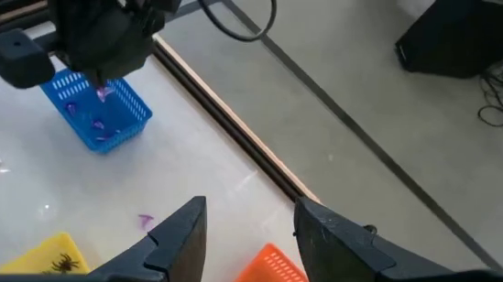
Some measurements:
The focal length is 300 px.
distance from camera to the orange basket at (271, 271)?

18.7 inches.

Find the left/right offset of the yellow basket at (47, 259) relative to the tips of the gripper.

10.2 inches to the left.

the move, not forward, that aims the claw at the orange basket at (271, 271)?

2.2 inches to the right, 10.8 inches down.

how far ahead of the gripper tips is the yellow basket at (47, 259) along its axis

9.1 inches.

